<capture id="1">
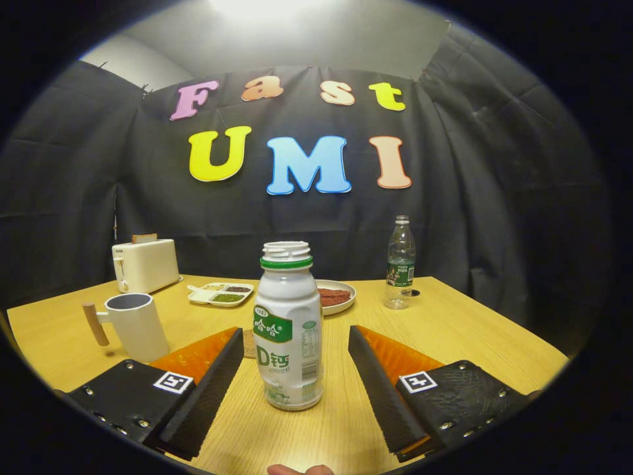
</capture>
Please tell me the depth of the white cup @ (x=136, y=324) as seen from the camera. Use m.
0.156 meters.
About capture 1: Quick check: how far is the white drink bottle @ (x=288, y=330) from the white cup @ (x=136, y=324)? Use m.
0.183 meters.
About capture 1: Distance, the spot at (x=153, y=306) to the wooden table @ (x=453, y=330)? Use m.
0.462 meters.
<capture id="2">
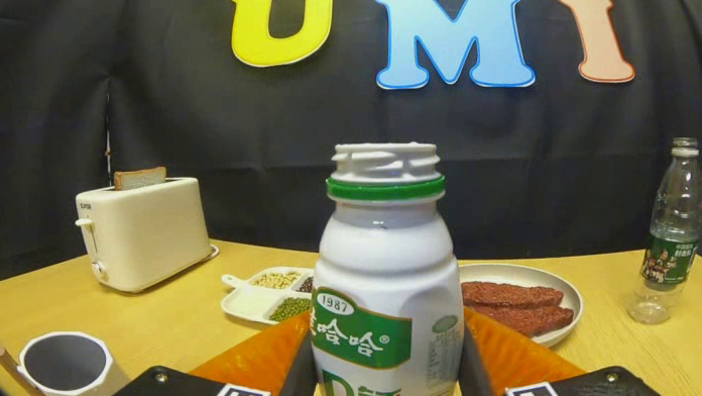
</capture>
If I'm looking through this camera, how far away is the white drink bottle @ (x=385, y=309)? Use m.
0.087 meters.
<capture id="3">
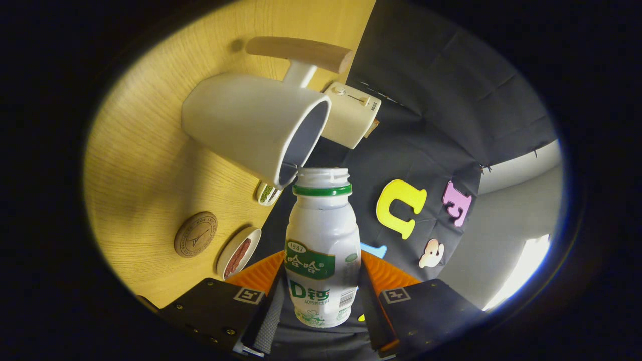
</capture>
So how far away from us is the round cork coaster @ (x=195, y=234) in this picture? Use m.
0.148 meters.
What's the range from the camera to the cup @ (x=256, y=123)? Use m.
0.065 meters.
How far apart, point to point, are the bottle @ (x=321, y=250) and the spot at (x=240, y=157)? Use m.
0.072 meters.
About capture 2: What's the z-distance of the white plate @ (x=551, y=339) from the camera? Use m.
0.230 meters.
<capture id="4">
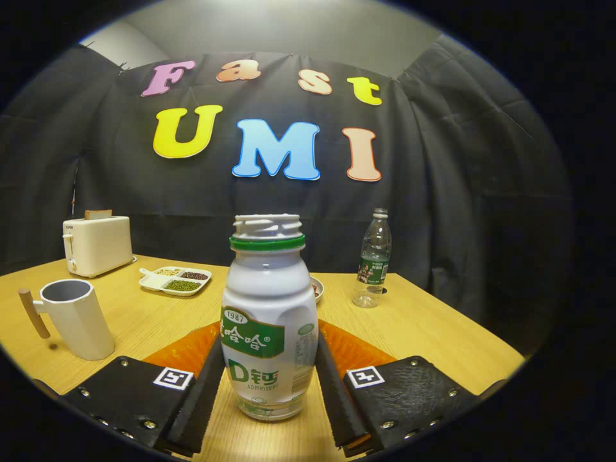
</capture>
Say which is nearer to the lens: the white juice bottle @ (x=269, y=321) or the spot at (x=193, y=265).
The white juice bottle @ (x=269, y=321).
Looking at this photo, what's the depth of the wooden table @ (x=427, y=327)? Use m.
0.301 meters.
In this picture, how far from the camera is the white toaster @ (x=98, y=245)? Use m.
0.296 meters.
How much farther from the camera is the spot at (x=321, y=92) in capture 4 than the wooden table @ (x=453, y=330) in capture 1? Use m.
0.470 meters.
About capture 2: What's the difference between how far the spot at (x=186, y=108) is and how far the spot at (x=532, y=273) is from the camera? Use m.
0.361 meters.
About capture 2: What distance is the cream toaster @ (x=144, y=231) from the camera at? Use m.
0.381 meters.
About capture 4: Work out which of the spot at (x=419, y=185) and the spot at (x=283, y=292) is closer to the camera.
The spot at (x=283, y=292).
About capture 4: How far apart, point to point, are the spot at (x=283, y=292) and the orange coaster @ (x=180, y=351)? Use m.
0.070 meters.
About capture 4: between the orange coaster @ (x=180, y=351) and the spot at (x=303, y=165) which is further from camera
The spot at (x=303, y=165).
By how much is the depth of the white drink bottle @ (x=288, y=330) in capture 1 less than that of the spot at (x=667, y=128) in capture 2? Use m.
0.350 meters.
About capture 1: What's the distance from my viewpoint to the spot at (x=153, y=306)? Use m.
0.187 meters.
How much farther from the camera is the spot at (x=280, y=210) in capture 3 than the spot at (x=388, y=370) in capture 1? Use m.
0.609 meters.
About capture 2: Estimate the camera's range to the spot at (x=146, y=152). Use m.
0.786 meters.
